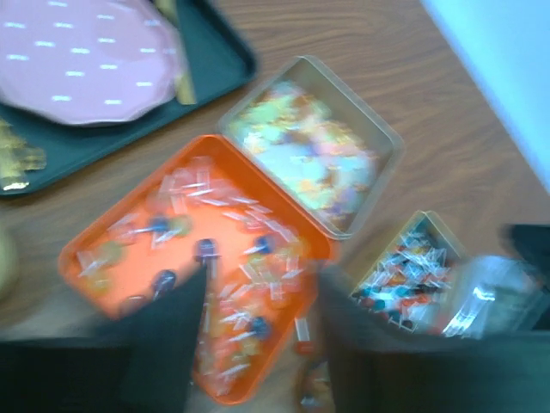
Depth reading at the spot at pixel column 86, row 91 in inches? Roughly is fine.
13
What is the depth value of the spot at pixel column 144, row 307 in inches? Roughly is fine.
3
Identify whichever of the spot at pixel column 517, row 68 and the spot at pixel column 424, row 101 lies farther from the camera.
spot at pixel column 517, row 68
I'd like the distance from the camera to the spot at pixel column 325, row 255. I need it in inches. Roughly is fine.
14
The spot at pixel column 196, row 372 and the spot at pixel column 333, row 67: which of them is farther from the lens?
spot at pixel column 333, row 67
